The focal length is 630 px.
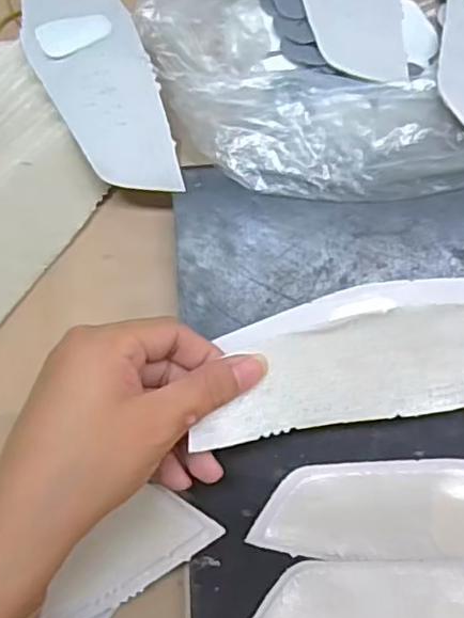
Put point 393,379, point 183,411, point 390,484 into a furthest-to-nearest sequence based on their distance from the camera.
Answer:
point 390,484
point 393,379
point 183,411

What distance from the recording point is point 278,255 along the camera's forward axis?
0.325m

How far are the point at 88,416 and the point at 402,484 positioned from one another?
0.527 feet

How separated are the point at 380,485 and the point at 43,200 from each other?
0.225m

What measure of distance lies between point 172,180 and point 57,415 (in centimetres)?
14.7

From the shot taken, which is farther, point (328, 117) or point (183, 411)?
point (328, 117)

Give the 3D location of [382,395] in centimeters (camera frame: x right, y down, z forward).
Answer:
(6.6, 3.9, 28.0)

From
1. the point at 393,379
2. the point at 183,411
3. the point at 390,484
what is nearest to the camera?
the point at 183,411

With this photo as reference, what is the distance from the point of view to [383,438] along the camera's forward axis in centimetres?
31.1

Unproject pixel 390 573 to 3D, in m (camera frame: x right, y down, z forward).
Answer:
(0.076, 0.126, 0.295)

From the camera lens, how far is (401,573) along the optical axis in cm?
29.5

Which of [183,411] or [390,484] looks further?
[390,484]

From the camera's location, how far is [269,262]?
325 millimetres

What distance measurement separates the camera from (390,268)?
0.319 meters

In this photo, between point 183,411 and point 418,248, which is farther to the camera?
point 418,248

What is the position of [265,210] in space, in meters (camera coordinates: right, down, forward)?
(0.017, -0.049, 0.326)

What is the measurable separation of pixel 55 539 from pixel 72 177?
0.193m

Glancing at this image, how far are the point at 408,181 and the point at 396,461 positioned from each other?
0.138m

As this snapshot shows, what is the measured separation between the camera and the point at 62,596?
0.305 m

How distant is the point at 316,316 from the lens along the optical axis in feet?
1.044

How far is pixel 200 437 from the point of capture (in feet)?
0.888

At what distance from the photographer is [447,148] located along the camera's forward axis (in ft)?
1.025

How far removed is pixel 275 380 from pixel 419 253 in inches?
4.00
